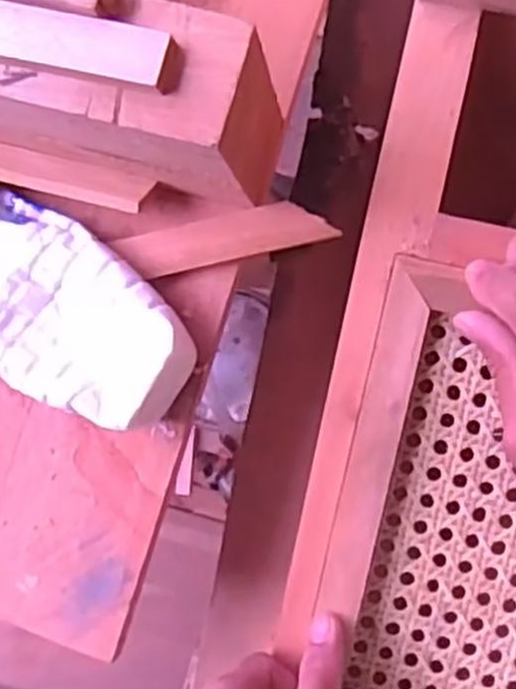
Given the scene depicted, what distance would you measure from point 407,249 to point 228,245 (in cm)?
8.5

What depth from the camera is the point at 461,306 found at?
0.368 meters

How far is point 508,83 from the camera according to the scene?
1.496ft

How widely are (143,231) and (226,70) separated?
0.122 m

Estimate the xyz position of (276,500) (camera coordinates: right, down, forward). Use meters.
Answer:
(0.011, 0.090, 0.469)

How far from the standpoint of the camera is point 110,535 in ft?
1.265

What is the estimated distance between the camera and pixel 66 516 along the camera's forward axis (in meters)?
0.391

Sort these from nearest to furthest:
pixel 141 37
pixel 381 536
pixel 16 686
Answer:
pixel 141 37
pixel 381 536
pixel 16 686

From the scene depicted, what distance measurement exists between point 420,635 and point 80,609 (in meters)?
0.170

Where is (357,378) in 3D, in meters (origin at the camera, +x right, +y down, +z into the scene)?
(0.048, 0.016, 0.386)

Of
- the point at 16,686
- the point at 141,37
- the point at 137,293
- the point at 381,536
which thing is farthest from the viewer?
the point at 16,686

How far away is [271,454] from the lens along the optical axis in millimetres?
469

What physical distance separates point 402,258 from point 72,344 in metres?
0.161

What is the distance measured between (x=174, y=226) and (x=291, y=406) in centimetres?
14.0

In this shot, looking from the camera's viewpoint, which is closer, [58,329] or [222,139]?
[222,139]

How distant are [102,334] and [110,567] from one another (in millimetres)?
111

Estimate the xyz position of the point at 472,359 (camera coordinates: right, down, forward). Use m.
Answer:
(0.103, 0.007, 0.381)

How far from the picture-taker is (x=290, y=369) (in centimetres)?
47.0

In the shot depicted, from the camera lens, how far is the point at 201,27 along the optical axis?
11.57 inches

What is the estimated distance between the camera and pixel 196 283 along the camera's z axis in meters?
0.387

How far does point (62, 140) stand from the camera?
360 mm

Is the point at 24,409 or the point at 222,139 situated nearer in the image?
the point at 222,139

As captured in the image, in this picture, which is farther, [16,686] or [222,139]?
[16,686]
